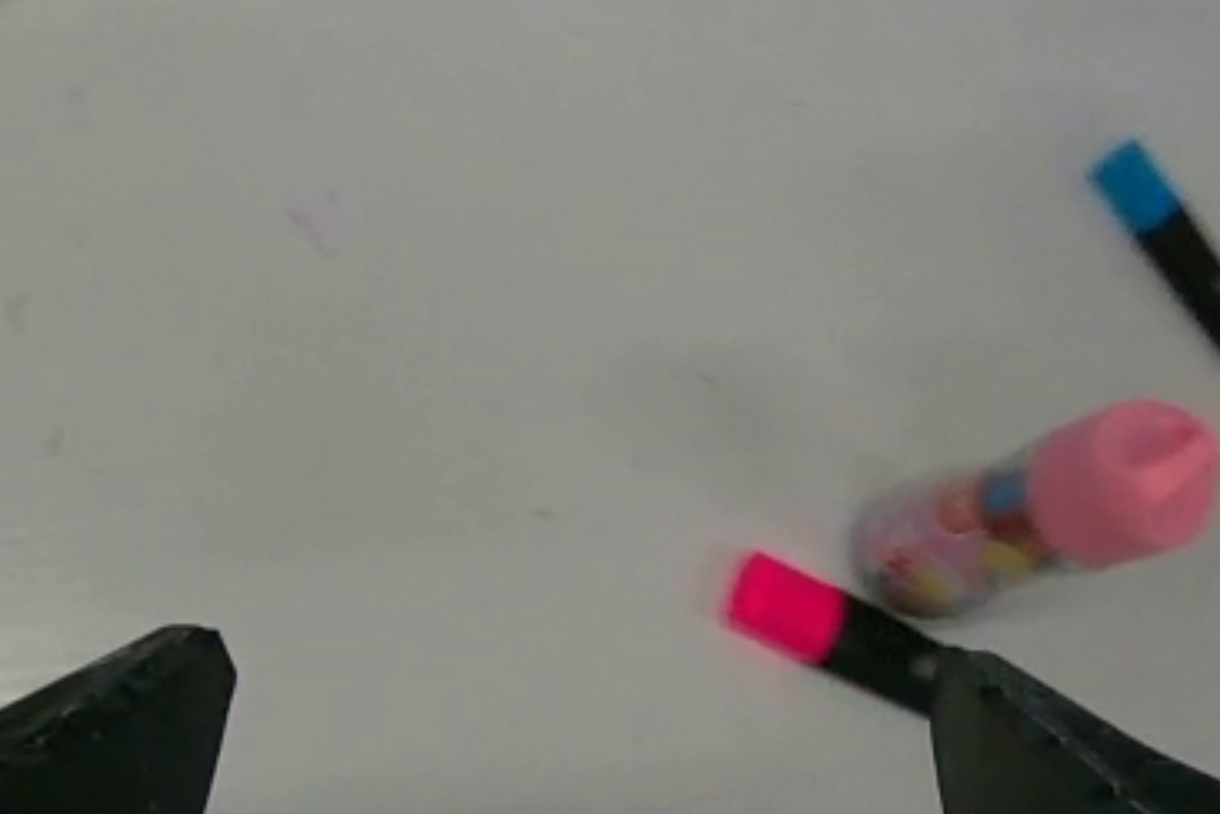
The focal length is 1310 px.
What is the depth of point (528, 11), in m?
0.440
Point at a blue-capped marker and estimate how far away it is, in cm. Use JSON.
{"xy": [1131, 181], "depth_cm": 51.7}
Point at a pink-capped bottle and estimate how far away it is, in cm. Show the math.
Position in the image: (1115, 488)
Edge pixels: (1023, 451), (1059, 569)
Span in pixels = sqrt((1059 - 1023)^2 + (569 - 451)^2) = 123 px
Real span ≈ 3.4 cm
Depth = focal length * real span / span in pixels = 1310 * 3.4 / 123 = 36.2 cm
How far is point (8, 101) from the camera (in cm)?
36.7
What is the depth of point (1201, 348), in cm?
53.0
